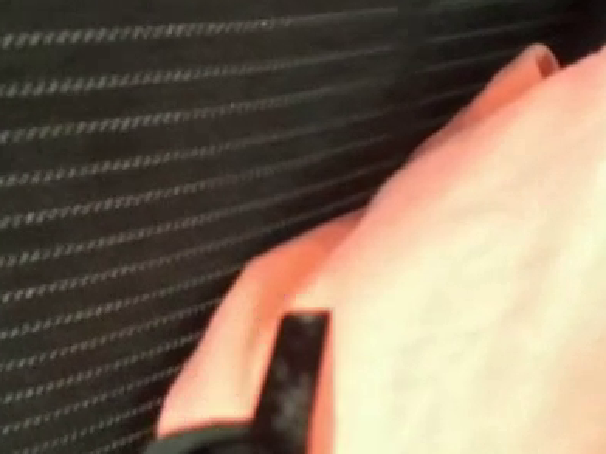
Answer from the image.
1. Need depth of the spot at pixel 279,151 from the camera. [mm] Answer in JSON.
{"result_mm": 247}
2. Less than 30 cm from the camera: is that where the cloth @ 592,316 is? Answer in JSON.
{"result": true}
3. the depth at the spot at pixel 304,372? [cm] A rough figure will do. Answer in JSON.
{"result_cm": 14}
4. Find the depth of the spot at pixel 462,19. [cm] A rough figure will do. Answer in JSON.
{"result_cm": 27}
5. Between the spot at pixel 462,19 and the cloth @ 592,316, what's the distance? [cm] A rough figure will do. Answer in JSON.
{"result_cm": 9}
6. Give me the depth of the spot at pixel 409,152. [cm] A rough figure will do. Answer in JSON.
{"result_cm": 29}
